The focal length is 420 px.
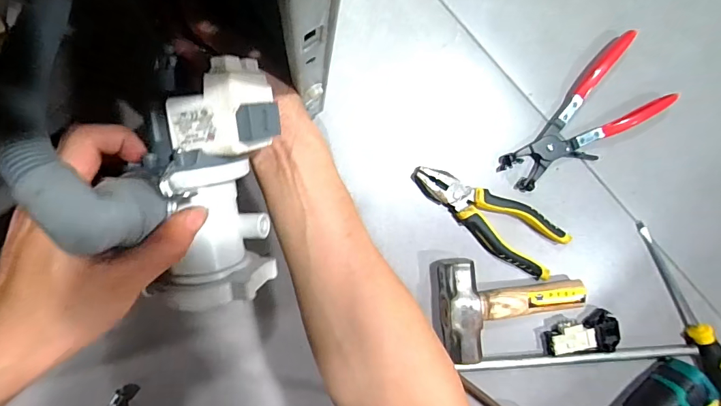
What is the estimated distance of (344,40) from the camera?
1.573 ft

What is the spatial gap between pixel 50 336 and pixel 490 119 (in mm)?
435

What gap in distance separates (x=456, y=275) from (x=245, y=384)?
0.258m

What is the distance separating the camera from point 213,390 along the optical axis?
45.5 cm

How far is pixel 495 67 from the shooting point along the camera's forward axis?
18.81 inches

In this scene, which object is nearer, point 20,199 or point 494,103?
point 20,199

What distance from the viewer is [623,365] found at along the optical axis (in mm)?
492

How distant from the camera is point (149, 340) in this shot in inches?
17.35

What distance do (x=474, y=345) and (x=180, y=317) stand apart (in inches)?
12.26

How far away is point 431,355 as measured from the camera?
28.9 centimetres

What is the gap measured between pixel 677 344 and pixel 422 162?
37.6 centimetres

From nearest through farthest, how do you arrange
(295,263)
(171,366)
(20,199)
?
(20,199) → (295,263) → (171,366)

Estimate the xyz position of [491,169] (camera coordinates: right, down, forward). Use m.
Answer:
(0.149, -0.038, 0.482)

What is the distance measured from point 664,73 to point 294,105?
44.4 centimetres

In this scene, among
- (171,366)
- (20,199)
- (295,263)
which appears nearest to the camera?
(20,199)

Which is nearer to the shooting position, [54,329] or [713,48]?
[54,329]

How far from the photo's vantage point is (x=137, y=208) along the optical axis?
213 millimetres

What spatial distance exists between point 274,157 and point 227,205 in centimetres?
5.7

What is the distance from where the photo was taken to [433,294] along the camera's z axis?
1.565 feet

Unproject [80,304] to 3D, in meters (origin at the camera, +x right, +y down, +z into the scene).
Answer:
(-0.137, 0.050, 0.207)

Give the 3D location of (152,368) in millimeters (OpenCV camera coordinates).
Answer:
(-220, 175, 446)

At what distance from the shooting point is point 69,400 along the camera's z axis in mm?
432

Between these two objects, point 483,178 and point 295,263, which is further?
point 483,178
